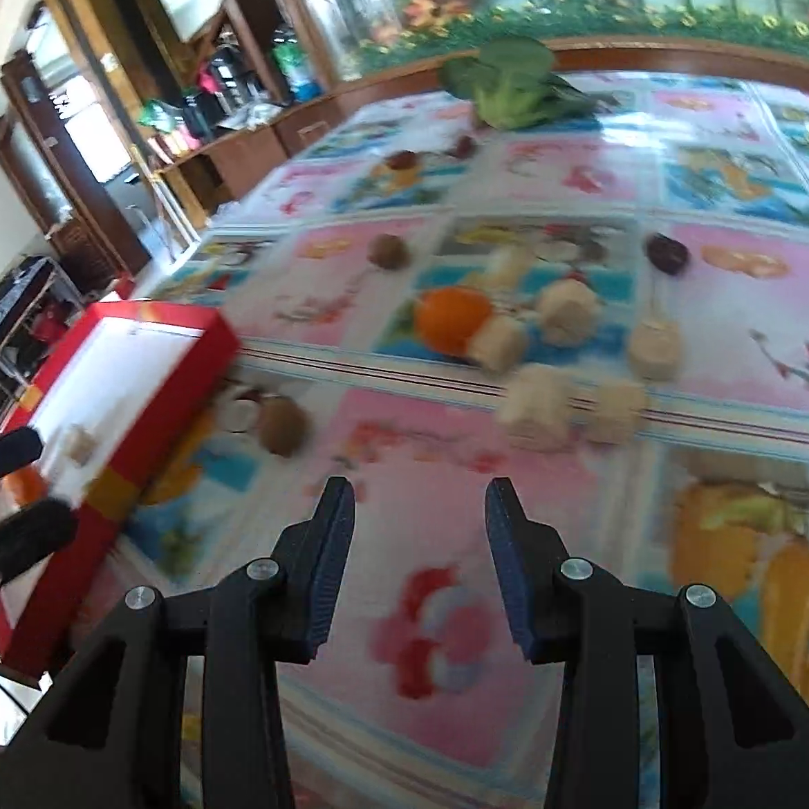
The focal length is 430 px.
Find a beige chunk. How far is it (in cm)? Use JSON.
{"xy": [533, 413], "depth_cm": 13.6}
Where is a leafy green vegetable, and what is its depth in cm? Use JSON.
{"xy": [510, 83], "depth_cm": 33.1}
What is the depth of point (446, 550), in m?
0.137
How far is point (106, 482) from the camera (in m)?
0.169
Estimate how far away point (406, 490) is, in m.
0.158
